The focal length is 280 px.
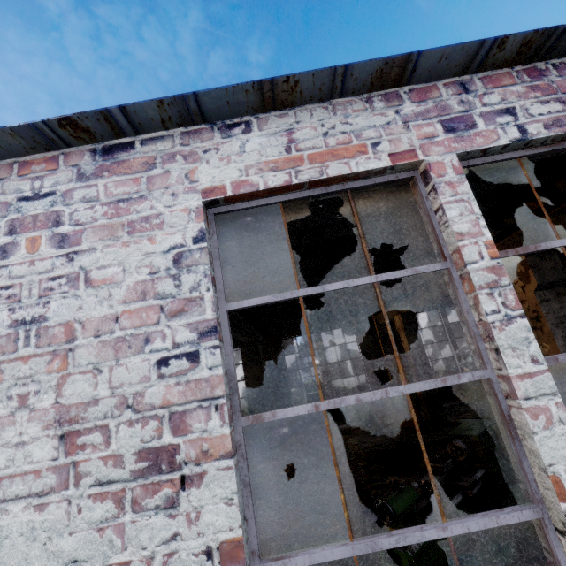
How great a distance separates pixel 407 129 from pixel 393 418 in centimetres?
1049

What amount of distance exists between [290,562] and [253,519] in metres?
0.30

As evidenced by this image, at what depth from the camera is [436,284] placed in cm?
785

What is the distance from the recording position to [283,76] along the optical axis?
2.09m

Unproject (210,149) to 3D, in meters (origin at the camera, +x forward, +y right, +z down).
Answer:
(2.27, -0.59, -1.07)

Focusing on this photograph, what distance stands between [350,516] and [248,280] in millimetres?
4828

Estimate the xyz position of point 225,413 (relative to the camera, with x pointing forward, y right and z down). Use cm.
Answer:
(173, -35, 80)

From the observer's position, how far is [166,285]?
1.97 metres

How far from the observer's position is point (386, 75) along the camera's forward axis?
2.24 m

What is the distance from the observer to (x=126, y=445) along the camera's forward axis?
1.70m

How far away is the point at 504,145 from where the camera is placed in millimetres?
2189

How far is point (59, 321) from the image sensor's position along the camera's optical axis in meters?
1.93

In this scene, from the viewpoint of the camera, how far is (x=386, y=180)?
2.27m

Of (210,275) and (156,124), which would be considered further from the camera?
(156,124)

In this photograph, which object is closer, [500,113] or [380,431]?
[500,113]

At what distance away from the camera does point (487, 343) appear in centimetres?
186

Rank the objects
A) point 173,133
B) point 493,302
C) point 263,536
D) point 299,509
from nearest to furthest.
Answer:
point 493,302 → point 173,133 → point 263,536 → point 299,509

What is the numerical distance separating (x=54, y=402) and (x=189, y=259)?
4.03ft

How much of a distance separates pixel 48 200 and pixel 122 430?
182 cm

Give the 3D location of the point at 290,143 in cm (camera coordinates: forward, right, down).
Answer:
(225, 6, -111)

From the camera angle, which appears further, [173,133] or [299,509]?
[299,509]

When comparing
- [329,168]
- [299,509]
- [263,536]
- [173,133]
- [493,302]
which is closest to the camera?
[493,302]

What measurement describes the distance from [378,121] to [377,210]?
4.55 feet
